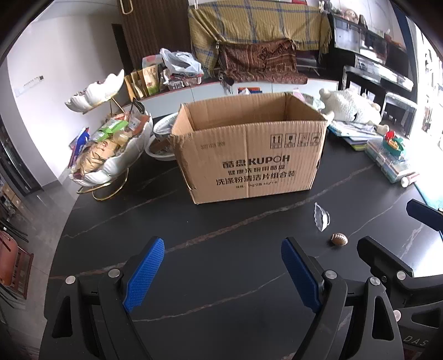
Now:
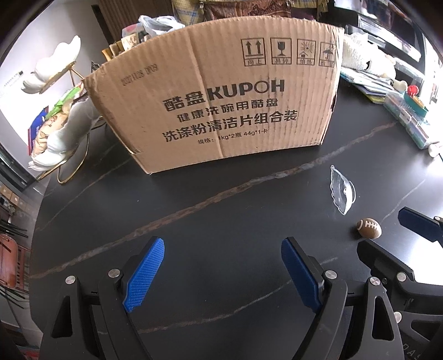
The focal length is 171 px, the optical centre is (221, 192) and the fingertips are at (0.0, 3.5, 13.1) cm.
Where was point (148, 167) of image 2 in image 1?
[197, 199]
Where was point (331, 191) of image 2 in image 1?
[314, 218]
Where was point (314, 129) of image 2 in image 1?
[305, 180]
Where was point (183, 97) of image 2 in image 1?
[234, 162]
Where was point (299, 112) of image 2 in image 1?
[296, 171]
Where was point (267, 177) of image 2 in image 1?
[275, 210]
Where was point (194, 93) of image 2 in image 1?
[241, 160]
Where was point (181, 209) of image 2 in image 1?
[221, 228]
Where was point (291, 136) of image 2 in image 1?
[291, 185]
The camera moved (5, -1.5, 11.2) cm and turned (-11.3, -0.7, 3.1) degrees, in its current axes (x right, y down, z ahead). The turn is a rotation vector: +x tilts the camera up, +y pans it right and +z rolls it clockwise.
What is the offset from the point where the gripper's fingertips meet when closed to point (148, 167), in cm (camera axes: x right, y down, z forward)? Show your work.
Same point in image 1: (197, 199)
Lens distortion: too large to triangulate
Estimated depth ≈ 20.1 cm
Right of the camera ≈ -9.3 cm
Down from the camera ≈ -3.1 cm
From the fingertips = (right, down, depth) - fingertips = (-9.3, -3.1, 20.1) - (0.0, 3.5, 13.1) = (-9.3, -6.6, 7.0) cm
Is that point where the fingertips would close? no
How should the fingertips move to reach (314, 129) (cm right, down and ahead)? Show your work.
Same point in image 1: (305, 180)
Lens distortion: too large to triangulate
Estimated depth ≈ 16.4 cm
Right of the camera ≈ 10.5 cm
Down from the camera ≈ -7.2 cm
From the fingertips = (right, down, depth) - fingertips = (10.5, -7.2, 16.4) - (0.0, 3.5, 13.1) = (10.5, -10.7, 3.3) cm
Is that point where the fingertips would close? no
